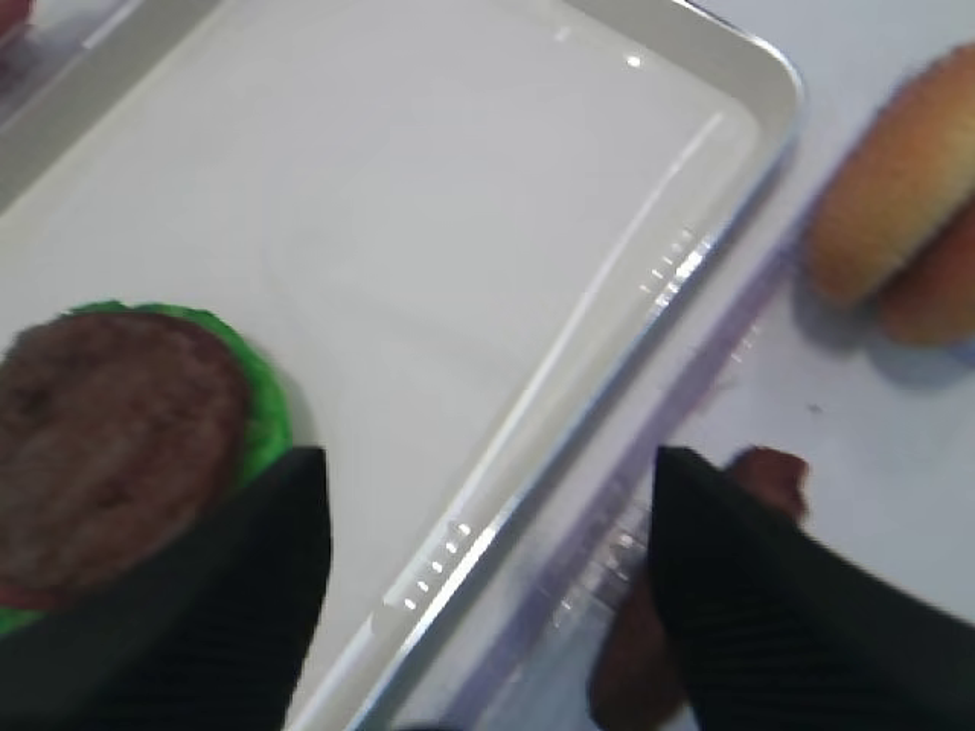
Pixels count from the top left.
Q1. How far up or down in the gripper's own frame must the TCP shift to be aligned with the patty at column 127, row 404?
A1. 38 mm down

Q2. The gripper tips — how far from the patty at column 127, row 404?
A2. Around 163 mm

